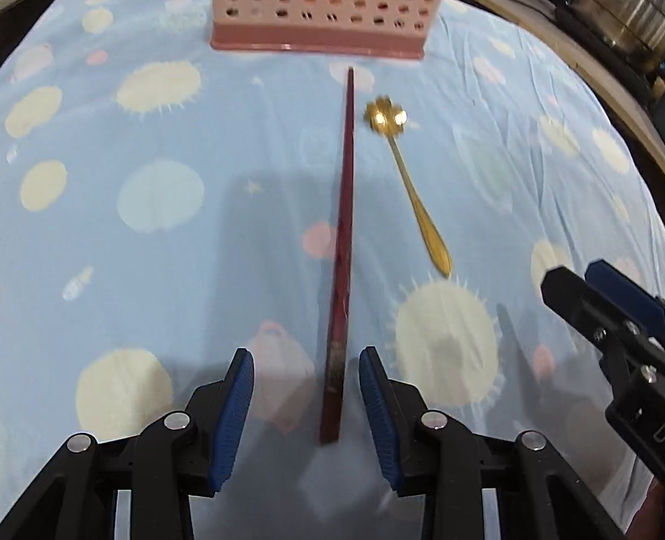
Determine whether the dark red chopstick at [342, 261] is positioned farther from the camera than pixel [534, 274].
nope
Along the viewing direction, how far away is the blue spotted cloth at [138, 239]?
14.3 cm
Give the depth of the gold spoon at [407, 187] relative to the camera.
18.6 cm
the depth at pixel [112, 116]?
17.0 cm
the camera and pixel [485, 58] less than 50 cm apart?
yep
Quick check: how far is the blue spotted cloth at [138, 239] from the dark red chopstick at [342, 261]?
9.7 cm
